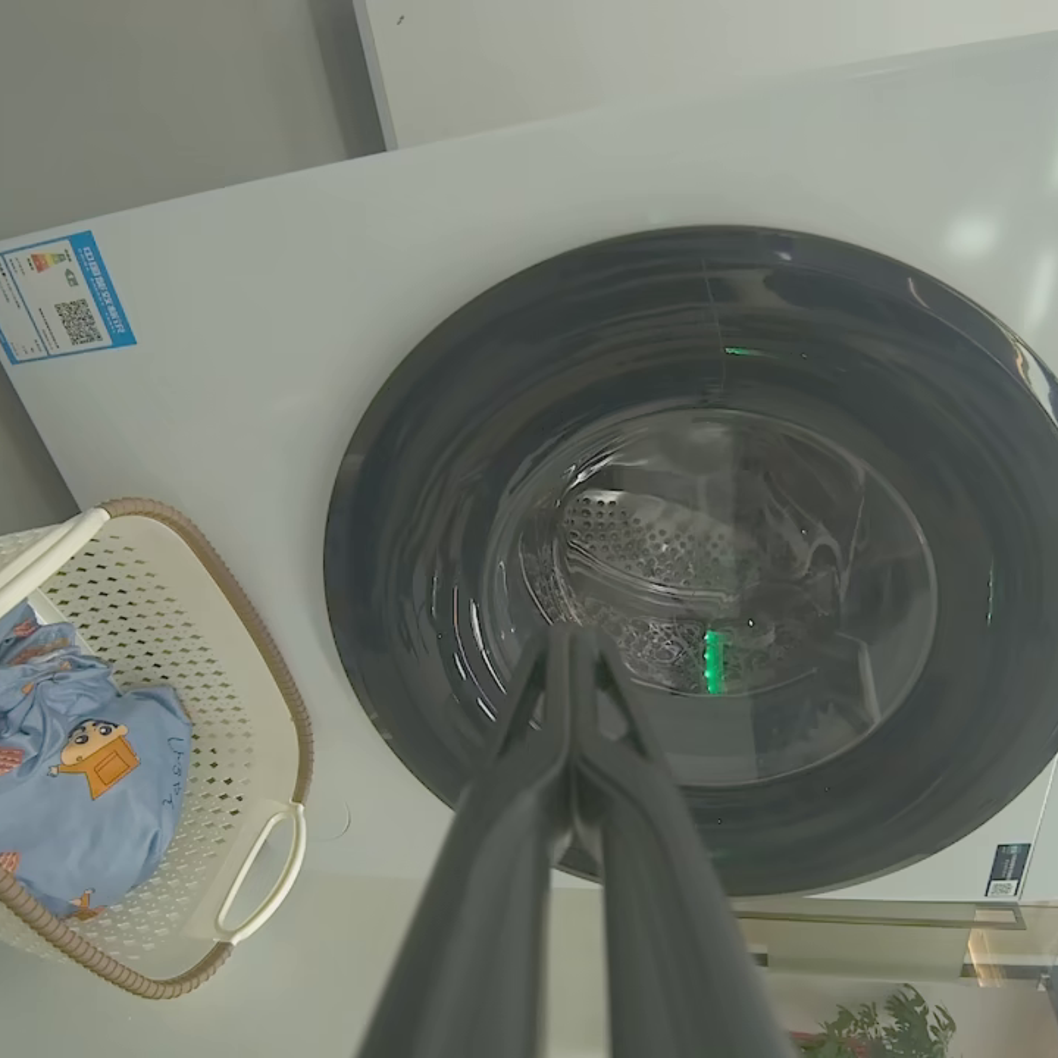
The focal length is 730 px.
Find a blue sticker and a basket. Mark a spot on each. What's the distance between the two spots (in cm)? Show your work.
Blue sticker: pixel (41, 284), depth: about 43.6 cm
Basket: pixel (119, 570), depth: about 49.1 cm
Offset in the image plane: about 17.9 cm
Depth offset = 49.1 - 43.6 = 5.5 cm
Total distance = sqrt(offset in the image plane^2 + depth offset^2) = sqrt(17.9^2 + 5.5^2) = 18.7 cm
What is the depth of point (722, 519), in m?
0.51
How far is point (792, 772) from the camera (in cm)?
52.9
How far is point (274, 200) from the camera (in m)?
0.40
